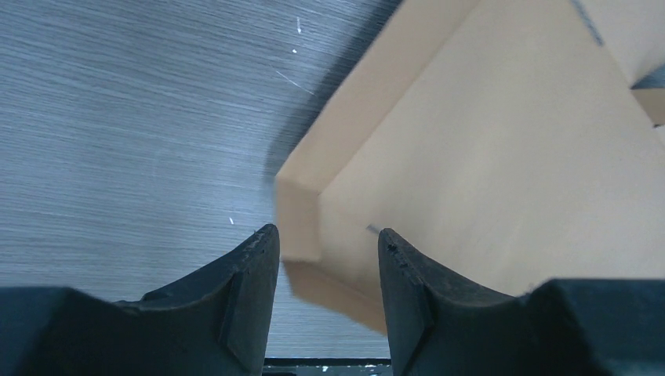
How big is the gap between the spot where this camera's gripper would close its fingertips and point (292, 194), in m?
0.141

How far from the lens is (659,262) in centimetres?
44.5

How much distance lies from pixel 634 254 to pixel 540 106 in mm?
278

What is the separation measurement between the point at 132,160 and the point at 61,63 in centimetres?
7.5

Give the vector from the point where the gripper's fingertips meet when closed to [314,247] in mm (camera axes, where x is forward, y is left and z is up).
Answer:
(158, 14, -34)

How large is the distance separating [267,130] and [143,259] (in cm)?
15.9

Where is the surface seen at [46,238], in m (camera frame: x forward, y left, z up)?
(0.268, 0.229, -0.039)

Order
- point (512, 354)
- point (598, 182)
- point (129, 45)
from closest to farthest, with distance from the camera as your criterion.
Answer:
point (512, 354), point (129, 45), point (598, 182)

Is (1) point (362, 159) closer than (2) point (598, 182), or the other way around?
(1) point (362, 159)

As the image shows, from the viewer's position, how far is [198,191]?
0.910 ft

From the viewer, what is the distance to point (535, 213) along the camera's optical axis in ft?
1.194

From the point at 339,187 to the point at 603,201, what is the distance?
1.015 feet

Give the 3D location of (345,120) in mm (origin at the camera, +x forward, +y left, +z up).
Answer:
(272, -11, 56)

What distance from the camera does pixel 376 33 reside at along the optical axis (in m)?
0.254

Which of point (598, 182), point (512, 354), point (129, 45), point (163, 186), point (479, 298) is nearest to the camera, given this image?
point (512, 354)

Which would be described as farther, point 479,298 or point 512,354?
point 479,298

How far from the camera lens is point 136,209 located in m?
0.273

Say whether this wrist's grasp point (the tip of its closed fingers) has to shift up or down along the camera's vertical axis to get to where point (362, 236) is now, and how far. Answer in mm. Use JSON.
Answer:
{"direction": "down", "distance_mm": 28}

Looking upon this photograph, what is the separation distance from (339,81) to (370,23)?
4.7cm

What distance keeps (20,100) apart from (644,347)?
31.6cm

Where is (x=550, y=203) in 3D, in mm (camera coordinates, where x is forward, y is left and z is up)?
(362, -234, -14)

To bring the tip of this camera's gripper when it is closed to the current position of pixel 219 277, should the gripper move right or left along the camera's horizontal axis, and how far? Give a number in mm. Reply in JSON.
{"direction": "left", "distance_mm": 26}

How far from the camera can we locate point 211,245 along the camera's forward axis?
0.988 feet

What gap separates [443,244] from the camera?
355 millimetres

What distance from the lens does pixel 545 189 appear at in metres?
0.353

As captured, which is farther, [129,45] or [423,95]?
[423,95]

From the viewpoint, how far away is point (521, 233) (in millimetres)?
371
